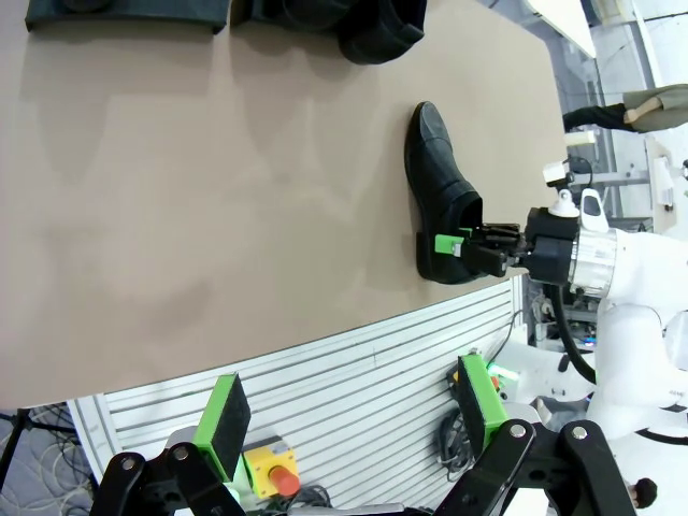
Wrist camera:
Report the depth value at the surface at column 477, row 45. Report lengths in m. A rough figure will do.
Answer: 0.66 m.
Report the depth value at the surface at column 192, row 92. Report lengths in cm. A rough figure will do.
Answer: 38 cm.
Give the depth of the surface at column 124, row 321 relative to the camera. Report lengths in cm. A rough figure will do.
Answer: 35 cm.
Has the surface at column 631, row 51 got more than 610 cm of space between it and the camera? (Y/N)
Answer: N.
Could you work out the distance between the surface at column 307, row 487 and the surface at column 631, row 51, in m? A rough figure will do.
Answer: 4.41 m.
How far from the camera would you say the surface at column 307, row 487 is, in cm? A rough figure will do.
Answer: 65 cm.
